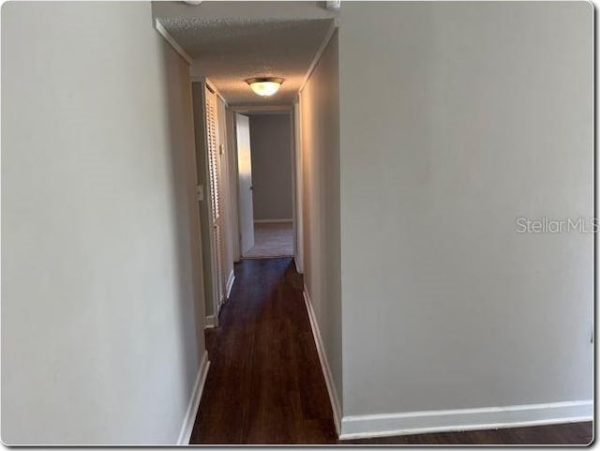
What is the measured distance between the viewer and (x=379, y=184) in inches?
81.5

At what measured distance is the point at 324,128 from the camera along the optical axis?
2.54 m

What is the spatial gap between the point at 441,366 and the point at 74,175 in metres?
1.86

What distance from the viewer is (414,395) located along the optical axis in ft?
7.49

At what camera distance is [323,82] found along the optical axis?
2482 millimetres

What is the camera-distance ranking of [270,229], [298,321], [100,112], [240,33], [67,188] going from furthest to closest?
[270,229] > [298,321] > [240,33] > [100,112] > [67,188]

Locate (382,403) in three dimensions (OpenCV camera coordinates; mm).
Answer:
(400, 859, 2273)

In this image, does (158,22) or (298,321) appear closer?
(158,22)

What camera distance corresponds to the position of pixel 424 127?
205 centimetres

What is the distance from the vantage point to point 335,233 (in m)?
2.29

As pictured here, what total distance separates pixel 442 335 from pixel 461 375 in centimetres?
24

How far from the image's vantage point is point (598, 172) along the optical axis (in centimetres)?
213

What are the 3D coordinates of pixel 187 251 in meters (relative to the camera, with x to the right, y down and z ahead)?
(-0.60, 0.14, 2.51)

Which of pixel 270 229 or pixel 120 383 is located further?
pixel 270 229

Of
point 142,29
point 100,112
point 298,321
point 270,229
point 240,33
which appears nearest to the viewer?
point 100,112

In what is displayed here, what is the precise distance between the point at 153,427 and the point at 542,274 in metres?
1.82

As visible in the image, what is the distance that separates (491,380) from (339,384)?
740mm

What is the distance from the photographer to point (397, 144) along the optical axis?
205 centimetres

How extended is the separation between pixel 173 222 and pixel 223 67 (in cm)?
116

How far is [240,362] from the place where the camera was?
120 inches

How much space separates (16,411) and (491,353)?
80.6 inches

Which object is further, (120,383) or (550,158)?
(550,158)

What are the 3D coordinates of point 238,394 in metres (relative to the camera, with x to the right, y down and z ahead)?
(-0.35, 0.96, 2.68)
